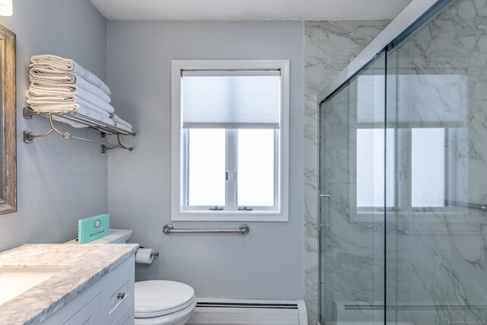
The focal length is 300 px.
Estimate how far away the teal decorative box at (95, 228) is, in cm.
163.0
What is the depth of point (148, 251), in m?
2.080
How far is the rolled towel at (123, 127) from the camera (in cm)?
185.2
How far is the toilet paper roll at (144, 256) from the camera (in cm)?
197.8
